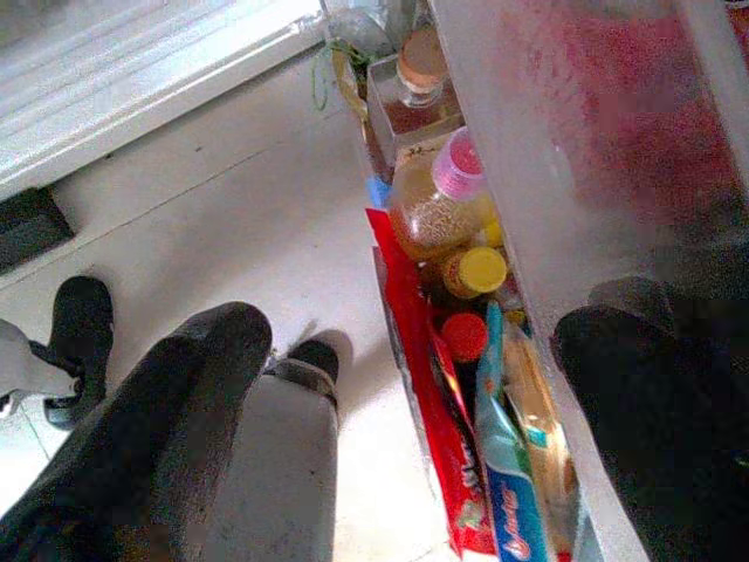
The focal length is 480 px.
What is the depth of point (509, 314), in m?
0.37
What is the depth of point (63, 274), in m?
0.60
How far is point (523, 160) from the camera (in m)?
0.12
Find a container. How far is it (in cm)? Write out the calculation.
Pixel: (474, 272)
Opposite edges: (468, 251), (481, 293)
Size in pixels = √((481 − 468)² + (293 − 251)²) = 44 px
Real size ≈ 3.2 cm
Distance from the camera = focal length × real size ÷ size in pixels = 480 × 3.2 ÷ 44 = 34.9 cm
